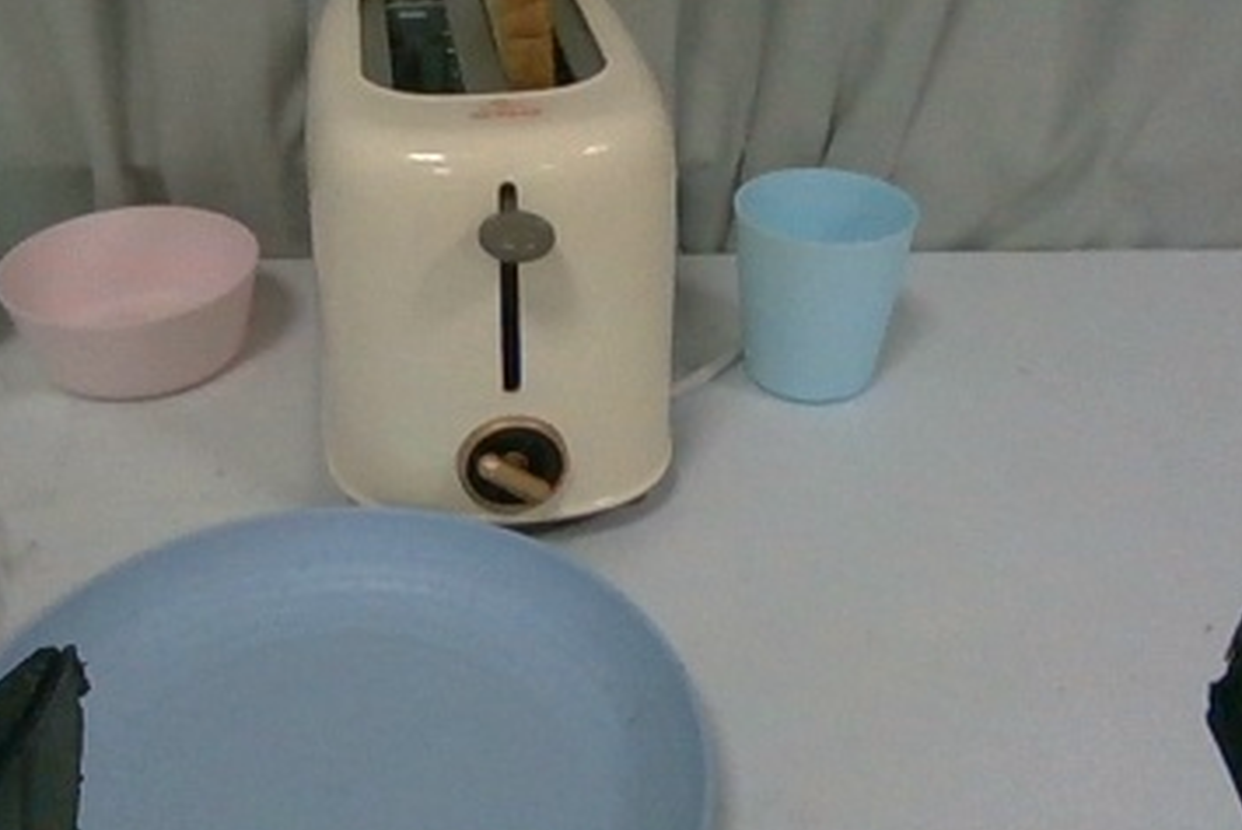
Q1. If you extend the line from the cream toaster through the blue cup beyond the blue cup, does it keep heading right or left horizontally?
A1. Right

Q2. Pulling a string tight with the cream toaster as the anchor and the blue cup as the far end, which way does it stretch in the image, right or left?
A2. Right

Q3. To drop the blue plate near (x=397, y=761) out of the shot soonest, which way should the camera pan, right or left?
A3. Right

